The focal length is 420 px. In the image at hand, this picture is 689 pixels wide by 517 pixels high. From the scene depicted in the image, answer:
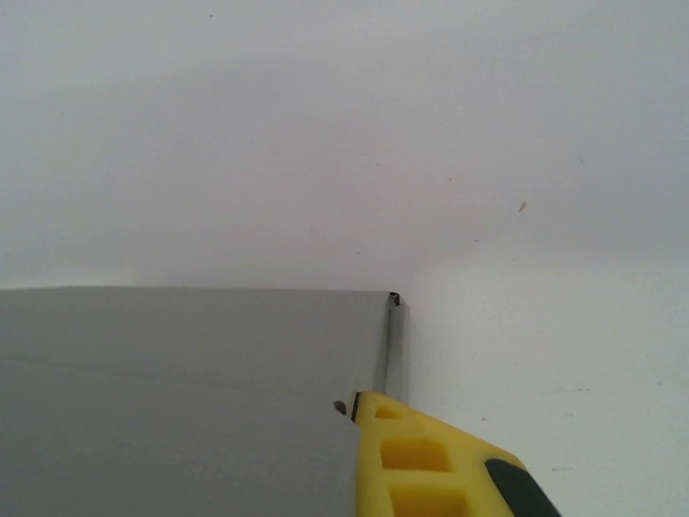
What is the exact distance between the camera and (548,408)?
0.603ft

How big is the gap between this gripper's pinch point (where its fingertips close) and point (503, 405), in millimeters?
121

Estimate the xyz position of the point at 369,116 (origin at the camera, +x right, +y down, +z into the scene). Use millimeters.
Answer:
(13, -77, 229)

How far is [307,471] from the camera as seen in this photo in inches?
2.51

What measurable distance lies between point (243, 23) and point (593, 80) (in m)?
0.20

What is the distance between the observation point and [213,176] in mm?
241

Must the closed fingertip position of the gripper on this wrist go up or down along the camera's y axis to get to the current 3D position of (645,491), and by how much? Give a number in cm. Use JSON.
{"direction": "down", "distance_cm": 6.0}

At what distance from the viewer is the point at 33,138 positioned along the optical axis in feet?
0.90

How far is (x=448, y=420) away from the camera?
0.19 metres

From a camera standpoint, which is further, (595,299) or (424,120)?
(424,120)

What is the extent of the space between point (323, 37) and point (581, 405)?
0.772 feet

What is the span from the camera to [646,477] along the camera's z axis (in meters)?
0.17

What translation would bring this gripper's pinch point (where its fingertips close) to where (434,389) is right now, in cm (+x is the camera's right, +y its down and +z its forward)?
(4.0, 2.5, 10.1)

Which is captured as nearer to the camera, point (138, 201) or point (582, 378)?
point (582, 378)

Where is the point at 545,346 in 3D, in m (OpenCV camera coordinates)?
(0.090, 0.040, 0.189)

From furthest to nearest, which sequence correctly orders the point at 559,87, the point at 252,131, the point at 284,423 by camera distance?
the point at 252,131
the point at 559,87
the point at 284,423

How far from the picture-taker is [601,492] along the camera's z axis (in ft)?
0.57

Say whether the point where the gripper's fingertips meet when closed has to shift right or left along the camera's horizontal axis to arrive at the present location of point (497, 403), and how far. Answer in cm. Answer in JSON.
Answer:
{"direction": "right", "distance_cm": 6.7}

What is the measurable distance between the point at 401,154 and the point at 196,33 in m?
0.16

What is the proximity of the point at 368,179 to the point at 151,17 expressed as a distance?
192 mm

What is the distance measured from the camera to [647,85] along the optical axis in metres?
0.20

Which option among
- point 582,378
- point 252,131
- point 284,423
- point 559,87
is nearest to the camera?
point 284,423

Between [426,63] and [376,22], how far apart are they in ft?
0.14

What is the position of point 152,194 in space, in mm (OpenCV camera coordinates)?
(-115, -37, 247)

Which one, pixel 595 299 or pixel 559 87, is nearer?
pixel 595 299

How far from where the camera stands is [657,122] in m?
0.20

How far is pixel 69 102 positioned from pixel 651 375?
1.190ft
